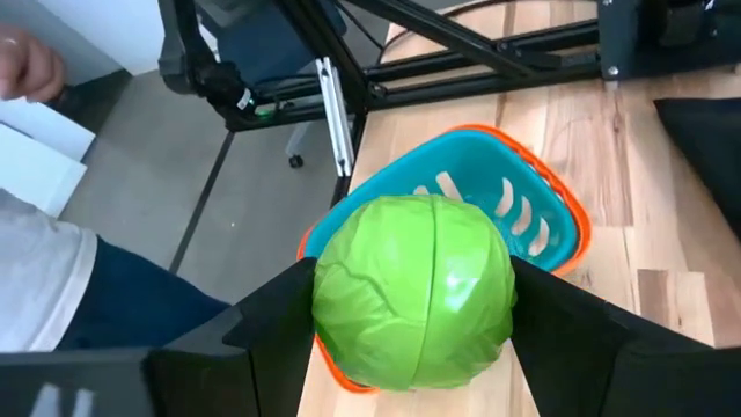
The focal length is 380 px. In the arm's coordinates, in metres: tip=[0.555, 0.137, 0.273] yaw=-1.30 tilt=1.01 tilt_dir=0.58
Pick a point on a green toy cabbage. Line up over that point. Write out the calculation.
Green toy cabbage: at (413, 289)
Where the gripper would land: (413, 273)
Offset right in the picture: about 0.008 m
Offset up in the picture: about -0.015 m
Picture right, in the arm's axes = (cos(yaw), sin(yaw)) = (cos(-1.30), sin(-1.30)) = (0.267, -0.964)
Picture up, in the arm's axes = (-sin(yaw), cos(yaw)) = (0.964, 0.267)
Move = offset right * picture right + offset up * picture up = 0.008 * (0.267, -0.964) + (-0.015) * (0.964, 0.267) = (-0.012, -0.012) m
Goal = tip + move = (0.555, 0.137) + (-0.012, -0.012) = (0.543, 0.125) m
Length of the move = sqrt((-0.012)^2 + (-0.012)^2) = 0.017 m
Lined up before the move (within 0.02 m)? 0.017 < 0.02, so yes
